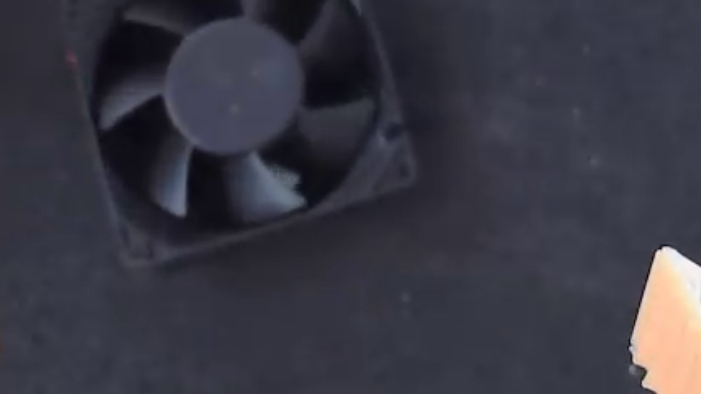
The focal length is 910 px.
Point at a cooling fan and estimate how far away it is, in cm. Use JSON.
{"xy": [245, 114], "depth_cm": 27.5}
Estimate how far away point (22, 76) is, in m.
0.30
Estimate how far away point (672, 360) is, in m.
0.11
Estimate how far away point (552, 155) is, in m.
0.31
